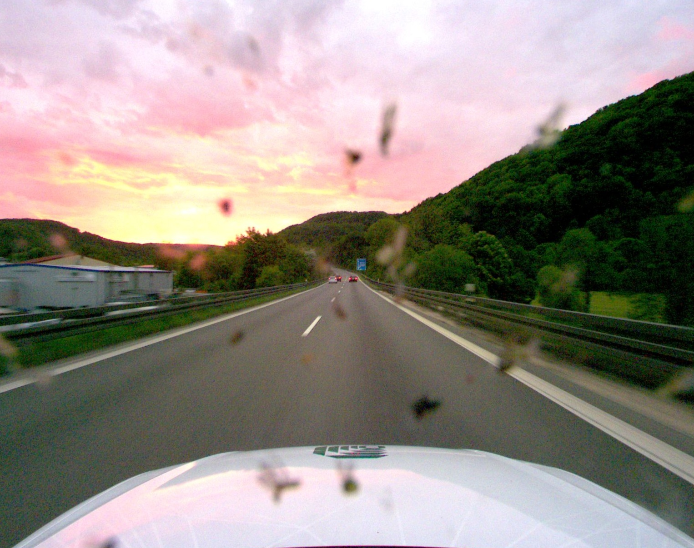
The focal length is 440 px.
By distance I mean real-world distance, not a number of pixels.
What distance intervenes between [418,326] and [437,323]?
123 centimetres

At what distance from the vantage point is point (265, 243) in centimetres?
7198

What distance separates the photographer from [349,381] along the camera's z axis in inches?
262

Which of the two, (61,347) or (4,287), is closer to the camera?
(61,347)

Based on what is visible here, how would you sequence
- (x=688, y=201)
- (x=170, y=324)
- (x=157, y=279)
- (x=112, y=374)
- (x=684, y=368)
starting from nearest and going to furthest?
(x=684, y=368) < (x=112, y=374) < (x=170, y=324) < (x=688, y=201) < (x=157, y=279)

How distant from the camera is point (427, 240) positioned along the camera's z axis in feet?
250

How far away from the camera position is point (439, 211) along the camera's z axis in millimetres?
76832

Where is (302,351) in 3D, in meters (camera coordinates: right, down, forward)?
(-0.99, 1.67, 9.63)

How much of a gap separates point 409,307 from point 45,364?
659 inches

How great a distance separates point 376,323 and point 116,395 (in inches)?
393

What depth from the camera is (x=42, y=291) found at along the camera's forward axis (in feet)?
147

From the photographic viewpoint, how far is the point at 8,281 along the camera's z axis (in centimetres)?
4319

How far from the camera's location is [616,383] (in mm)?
6522

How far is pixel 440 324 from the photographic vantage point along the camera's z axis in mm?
14457

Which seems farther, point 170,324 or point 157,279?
point 157,279

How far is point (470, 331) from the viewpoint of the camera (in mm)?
12728

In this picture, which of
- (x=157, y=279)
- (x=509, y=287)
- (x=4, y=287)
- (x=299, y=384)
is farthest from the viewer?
(x=509, y=287)

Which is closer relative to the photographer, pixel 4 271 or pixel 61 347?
pixel 61 347

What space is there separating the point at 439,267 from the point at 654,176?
2600 centimetres

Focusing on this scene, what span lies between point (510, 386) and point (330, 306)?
59.1ft

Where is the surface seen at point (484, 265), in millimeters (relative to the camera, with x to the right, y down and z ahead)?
(20000, -1162, 64666)

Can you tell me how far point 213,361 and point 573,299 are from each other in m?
54.5

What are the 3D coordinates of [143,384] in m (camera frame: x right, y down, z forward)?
(-3.05, 1.64, 6.56)
